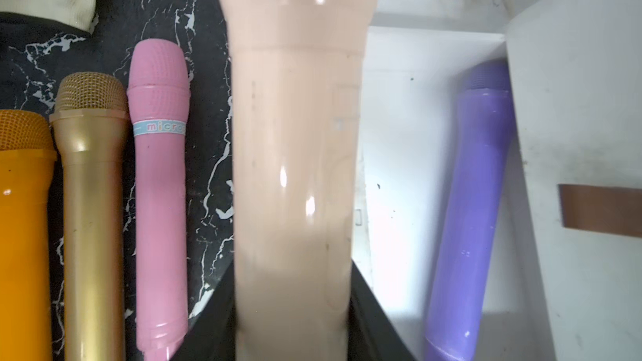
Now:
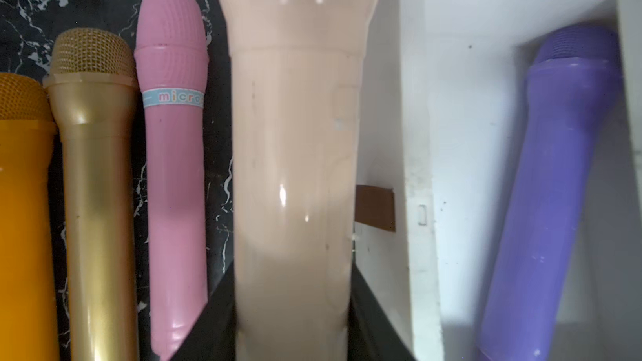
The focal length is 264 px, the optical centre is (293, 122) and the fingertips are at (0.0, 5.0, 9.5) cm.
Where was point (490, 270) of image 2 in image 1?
[435, 269]
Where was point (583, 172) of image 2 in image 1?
[497, 180]
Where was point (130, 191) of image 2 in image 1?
[120, 209]
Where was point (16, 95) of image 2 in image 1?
[25, 128]
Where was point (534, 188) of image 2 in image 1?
[460, 195]
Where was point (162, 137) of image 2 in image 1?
[149, 161]
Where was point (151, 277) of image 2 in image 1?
[138, 284]
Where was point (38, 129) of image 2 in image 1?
[42, 157]
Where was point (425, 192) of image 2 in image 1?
[361, 198]
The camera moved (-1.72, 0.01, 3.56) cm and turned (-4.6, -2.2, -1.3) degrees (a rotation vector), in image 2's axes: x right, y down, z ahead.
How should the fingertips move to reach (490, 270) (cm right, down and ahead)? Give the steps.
In image 1: (435, 269)
Lens distortion: small
With the camera's turn undone = (435, 269) rotated by (4.6, 2.2, 1.3) degrees = (439, 248)
Parallax in x = 439 − 490 = -51 px
Pixels from centre = 439 − 293 = 146 px
Depth = (focal length × move right − pixels from centre × move ahead) / parallax = (264 × (-1.72) − 146 × 3.56) / (-51) = (-454.08 − 519.76) / (-51) = -973.84 / (-51) = 19.1 cm
Right of the camera ≈ 14.3 cm
Down from the camera ≈ 10.1 cm
Offset = (right, down, depth) − fingertips = (14.3, 10.1, 19.1) − (0.0, 5.0, 9.5) = (14.3, 5.1, 9.6) cm
Between the fingers? no
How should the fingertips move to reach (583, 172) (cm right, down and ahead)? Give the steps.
In image 1: (497, 180)
Lens distortion: small
With the camera's turn undone = (497, 180) rotated by (4.6, 2.2, 1.3) degrees = (509, 164)
Parallax in x = 509 − 583 = -74 px
Pixels from centre = 509 − 293 = 216 px
Depth = (focal length × move right − pixels from centre × move ahead) / parallax = (264 × (-1.72) − 216 × 3.56) / (-74) = (-454.08 − 768.96) / (-74) = -1223.04 / (-74) = 16.5 cm
Right of the camera ≈ 18.2 cm
Down from the camera ≈ 2.9 cm
Offset = (right, down, depth) − fingertips = (18.2, 2.9, 16.5) − (0.0, 5.0, 9.5) = (18.2, -2.1, 7.0) cm
Between the fingers? no
